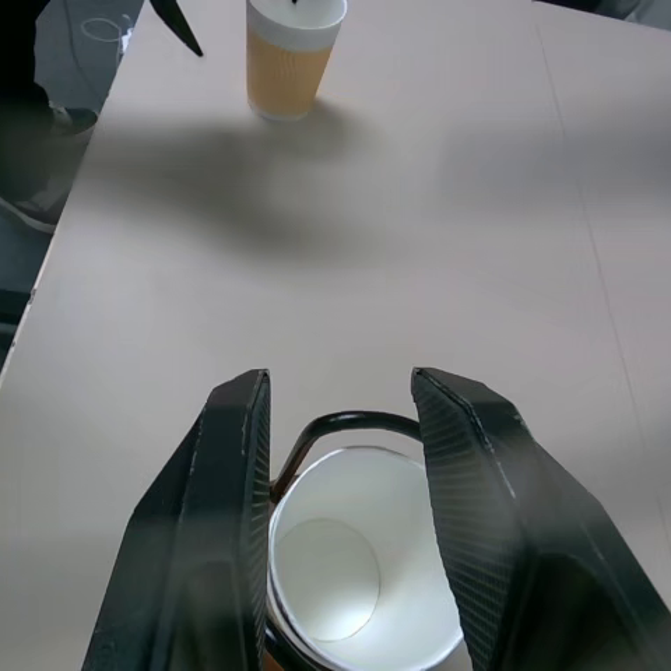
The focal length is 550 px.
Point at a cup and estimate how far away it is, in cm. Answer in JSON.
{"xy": [291, 35], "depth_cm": 36.7}
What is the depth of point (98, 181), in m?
0.368
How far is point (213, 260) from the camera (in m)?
0.351
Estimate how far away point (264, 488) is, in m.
0.079
